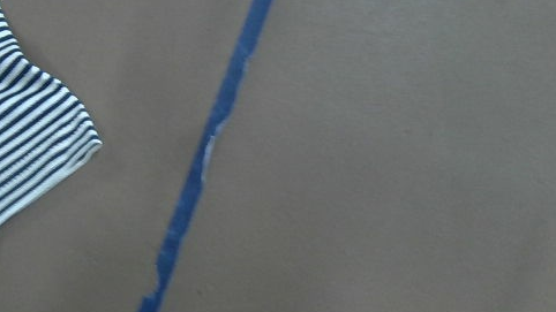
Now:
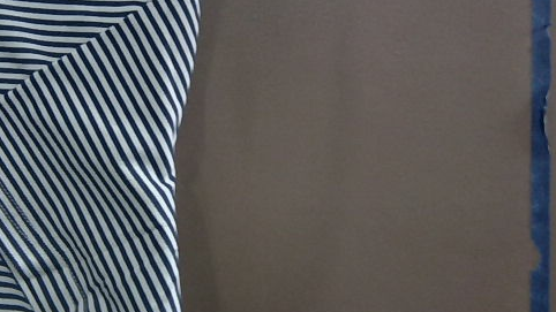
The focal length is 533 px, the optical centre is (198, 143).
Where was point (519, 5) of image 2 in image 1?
[231, 29]
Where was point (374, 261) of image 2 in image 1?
[0, 233]
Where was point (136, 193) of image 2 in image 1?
out of view
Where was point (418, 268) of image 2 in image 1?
[38, 255]
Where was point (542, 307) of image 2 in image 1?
out of view
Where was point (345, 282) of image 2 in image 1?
out of view
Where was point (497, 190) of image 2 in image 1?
[142, 204]
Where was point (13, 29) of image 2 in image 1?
out of view
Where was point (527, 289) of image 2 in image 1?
out of view
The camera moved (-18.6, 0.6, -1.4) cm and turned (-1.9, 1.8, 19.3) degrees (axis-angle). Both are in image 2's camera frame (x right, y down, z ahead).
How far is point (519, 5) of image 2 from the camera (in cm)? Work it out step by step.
Same point in image 1: (231, 29)
Lens distortion: small
Without the rotation = (231, 29) rotated by (1.9, -1.8, -19.3) degrees = (172, 9)
Disparity in x = 172 - 519 = -347 px
Pixels from centre = 172 - 198 = -26 px
Depth = (focal length · move right - pixels from centre · move ahead) / disparity = (533 · (-18.6) - (-26) · (-1.4)) / (-347) = (-9913.8 - 36.4) / (-347) = -9950.2 / (-347) = 28.7 cm
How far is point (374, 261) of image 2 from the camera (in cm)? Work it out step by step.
Same point in image 1: (0, 233)
Lens distortion: small
Without the rotation = (0, 233) rotated by (1.9, -1.8, -19.3) degrees = (21, 279)
Disparity in x = 21 - 374 = -353 px
Pixels from centre = 21 - 198 = -177 px
Depth = (focal length · move right - pixels from centre · move ahead) / disparity = (533 · (-18.6) - (-177) · (-1.4)) / (-353) = (-9913.8 - 247.8) / (-353) = -10161.6 / (-353) = 28.8 cm
